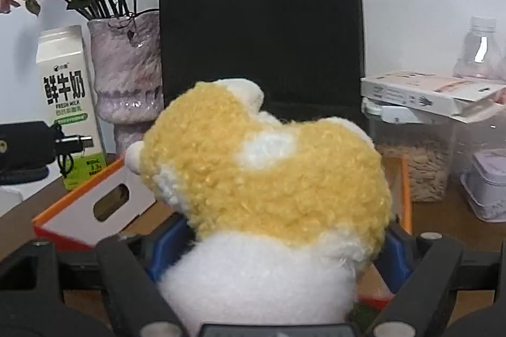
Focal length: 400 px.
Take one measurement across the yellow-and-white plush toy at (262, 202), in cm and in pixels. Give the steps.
Physical span ≈ 6.6 cm
Endpoints: (174, 209), (390, 193)
Span in the image = √((390 − 174)² + (209 − 193)²) = 217 px
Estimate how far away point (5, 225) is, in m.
0.430
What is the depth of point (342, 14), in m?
0.403
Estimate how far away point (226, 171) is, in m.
0.112
